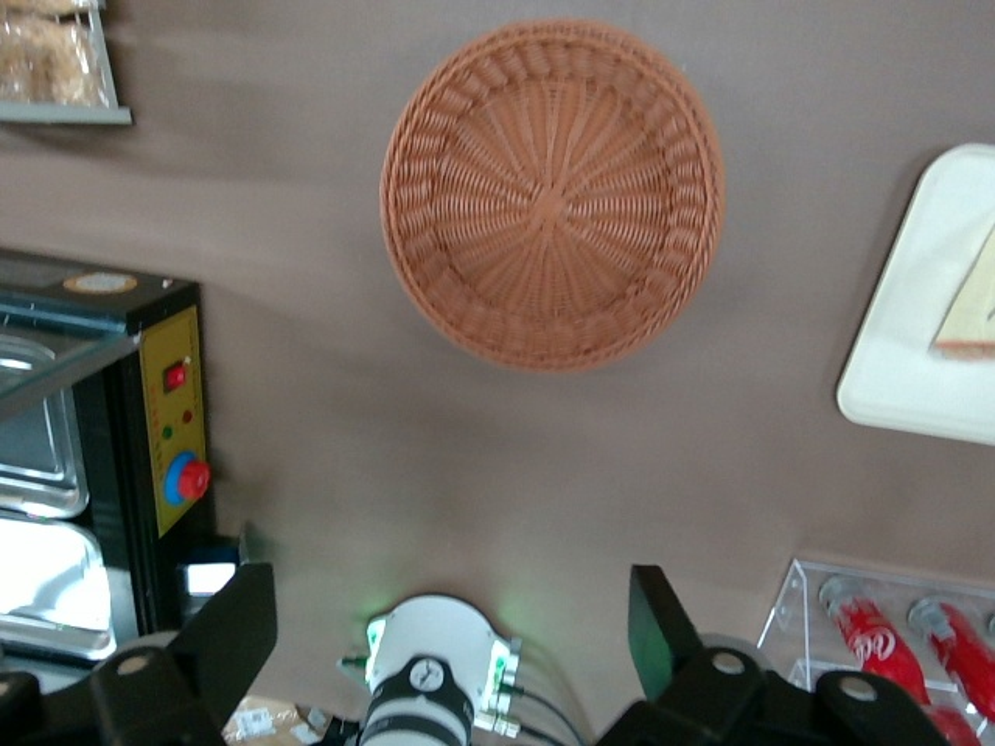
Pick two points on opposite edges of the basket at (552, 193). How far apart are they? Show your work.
Actual span ≈ 29.1 cm
Edge pixels: (380, 195), (723, 195)
Span in pixels = 723 - 380 = 343 px
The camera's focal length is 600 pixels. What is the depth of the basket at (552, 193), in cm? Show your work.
Distance = focal length * actual span / span in pixels = 600 * 29.1 / 343 = 50.9 cm
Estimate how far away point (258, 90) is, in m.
0.557
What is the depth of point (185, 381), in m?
0.633
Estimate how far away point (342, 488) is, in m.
0.721
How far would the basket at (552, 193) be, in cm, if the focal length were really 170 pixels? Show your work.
Distance = focal length * actual span / span in pixels = 170 * 29.1 / 343 = 14.4 cm
